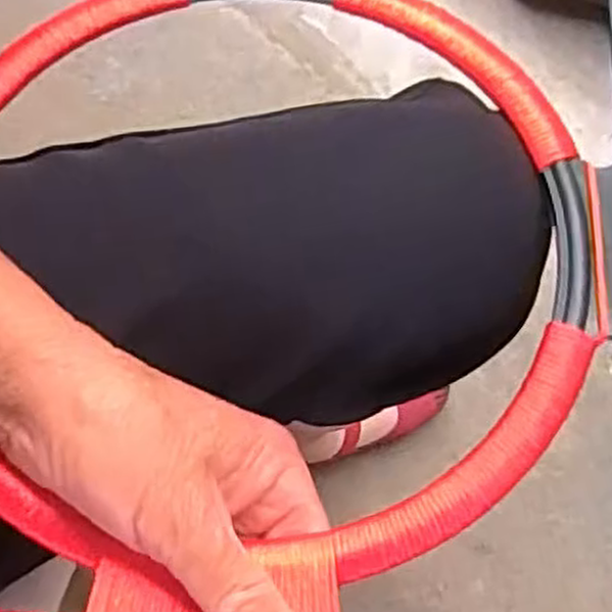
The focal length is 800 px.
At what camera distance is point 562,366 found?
296mm

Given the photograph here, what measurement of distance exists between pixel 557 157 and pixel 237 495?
7.32 inches

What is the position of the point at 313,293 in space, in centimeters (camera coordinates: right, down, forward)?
(0.2, -0.3, 31.4)

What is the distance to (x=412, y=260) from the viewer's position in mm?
320

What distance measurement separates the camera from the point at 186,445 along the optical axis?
0.242 m

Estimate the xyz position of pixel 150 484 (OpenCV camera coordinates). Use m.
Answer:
(-0.047, 0.054, 0.233)

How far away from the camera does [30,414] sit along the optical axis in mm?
242

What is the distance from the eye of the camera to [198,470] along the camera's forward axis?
243 millimetres

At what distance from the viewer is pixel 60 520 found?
262 millimetres

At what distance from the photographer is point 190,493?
237 mm

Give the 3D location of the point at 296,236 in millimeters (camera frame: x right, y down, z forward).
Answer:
(-4, -26, 316)

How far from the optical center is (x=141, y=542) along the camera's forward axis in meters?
0.237

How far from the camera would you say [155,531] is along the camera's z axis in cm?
23.4
